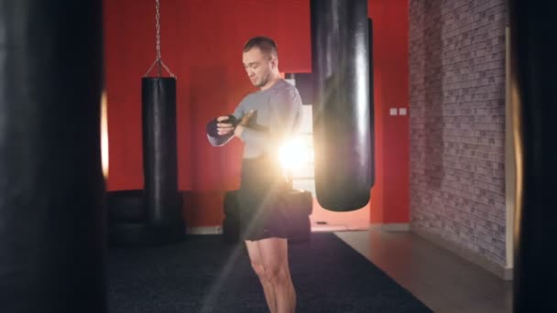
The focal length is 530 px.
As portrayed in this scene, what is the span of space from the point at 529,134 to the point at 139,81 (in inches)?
207

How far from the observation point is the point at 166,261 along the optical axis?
15.7 ft

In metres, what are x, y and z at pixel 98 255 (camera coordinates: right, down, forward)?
(-0.37, 0.21, 1.10)

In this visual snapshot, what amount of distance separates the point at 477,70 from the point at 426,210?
1.79m

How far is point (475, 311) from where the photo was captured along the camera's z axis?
3371 mm

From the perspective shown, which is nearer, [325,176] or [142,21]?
[325,176]

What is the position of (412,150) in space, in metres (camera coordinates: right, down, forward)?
(1.54, -0.07, 6.08)

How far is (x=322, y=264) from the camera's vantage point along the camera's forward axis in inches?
180

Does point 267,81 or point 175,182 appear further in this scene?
point 175,182

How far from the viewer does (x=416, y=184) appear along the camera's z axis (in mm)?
5980

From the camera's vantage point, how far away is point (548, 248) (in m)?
1.21

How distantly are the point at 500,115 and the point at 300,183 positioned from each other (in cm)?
515

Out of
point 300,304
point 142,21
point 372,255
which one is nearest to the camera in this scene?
point 300,304

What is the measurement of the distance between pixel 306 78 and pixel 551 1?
6600 mm

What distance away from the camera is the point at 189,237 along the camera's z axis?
233 inches

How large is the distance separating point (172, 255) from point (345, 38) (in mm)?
3629

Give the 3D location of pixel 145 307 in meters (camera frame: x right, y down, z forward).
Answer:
(-0.87, 0.99, 3.46)

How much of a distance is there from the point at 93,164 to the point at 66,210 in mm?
107

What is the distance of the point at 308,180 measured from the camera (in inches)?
357

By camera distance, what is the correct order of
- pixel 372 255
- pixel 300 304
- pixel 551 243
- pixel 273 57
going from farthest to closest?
pixel 372 255 → pixel 300 304 → pixel 273 57 → pixel 551 243

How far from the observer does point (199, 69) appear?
601 cm

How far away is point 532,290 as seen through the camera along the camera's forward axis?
4.09 feet

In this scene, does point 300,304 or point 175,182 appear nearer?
point 300,304
